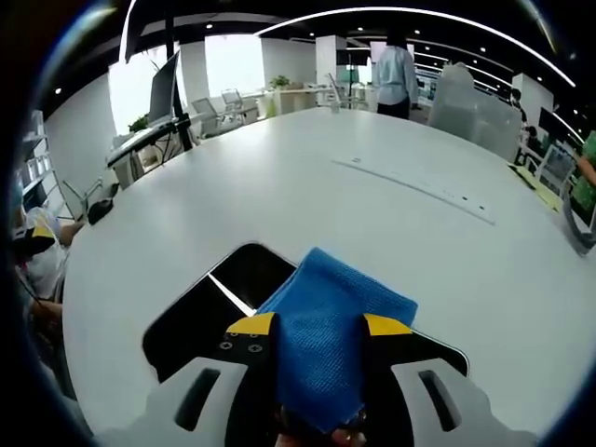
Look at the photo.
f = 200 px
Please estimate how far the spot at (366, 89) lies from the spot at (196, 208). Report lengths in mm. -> approximately 4953mm
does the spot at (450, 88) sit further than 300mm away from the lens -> yep
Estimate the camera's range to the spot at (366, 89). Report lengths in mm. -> approximately 3677mm
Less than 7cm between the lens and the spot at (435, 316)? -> nope
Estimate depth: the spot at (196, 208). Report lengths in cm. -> approximately 25.2cm
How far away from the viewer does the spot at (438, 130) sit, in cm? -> approximately 60.2cm
